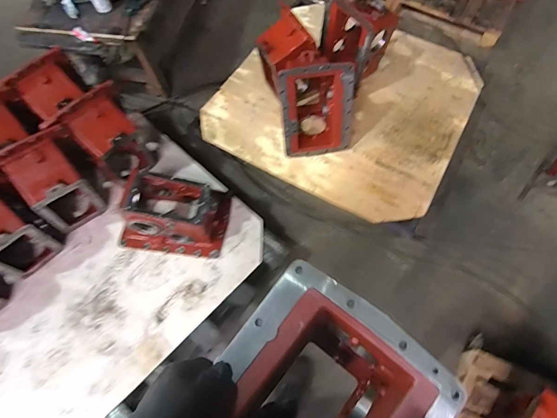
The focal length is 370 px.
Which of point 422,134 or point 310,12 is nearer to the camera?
point 422,134

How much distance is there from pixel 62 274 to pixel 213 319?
22.54 inches

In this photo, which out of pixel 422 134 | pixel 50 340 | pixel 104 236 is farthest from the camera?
pixel 422 134

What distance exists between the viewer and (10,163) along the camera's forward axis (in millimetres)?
1176

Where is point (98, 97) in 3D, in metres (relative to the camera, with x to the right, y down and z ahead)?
(-0.595, -0.370, 1.259)

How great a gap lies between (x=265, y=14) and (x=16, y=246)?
176.7 centimetres

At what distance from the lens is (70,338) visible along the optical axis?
1.257m

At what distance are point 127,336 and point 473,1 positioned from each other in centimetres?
241.0

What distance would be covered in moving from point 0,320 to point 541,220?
2118mm

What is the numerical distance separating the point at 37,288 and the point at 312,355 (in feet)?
3.331

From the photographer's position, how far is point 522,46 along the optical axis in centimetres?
198.7

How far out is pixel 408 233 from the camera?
4.777 feet

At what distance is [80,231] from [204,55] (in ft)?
3.933

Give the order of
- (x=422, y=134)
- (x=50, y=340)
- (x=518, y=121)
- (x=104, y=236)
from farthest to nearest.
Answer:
(x=518, y=121) > (x=422, y=134) > (x=104, y=236) > (x=50, y=340)

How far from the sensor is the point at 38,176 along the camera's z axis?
4.037ft

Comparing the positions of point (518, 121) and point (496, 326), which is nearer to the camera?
point (496, 326)

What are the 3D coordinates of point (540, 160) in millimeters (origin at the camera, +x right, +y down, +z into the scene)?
(1236, -229, 1653)

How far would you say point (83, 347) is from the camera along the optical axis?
4.078 ft

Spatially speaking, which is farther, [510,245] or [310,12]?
[310,12]

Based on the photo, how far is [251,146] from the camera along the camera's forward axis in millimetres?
1615

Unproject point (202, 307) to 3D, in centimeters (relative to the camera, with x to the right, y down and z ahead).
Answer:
(-26.3, 34.5, 130.1)

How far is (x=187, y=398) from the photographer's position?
1.513ft

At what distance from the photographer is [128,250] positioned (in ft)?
4.580
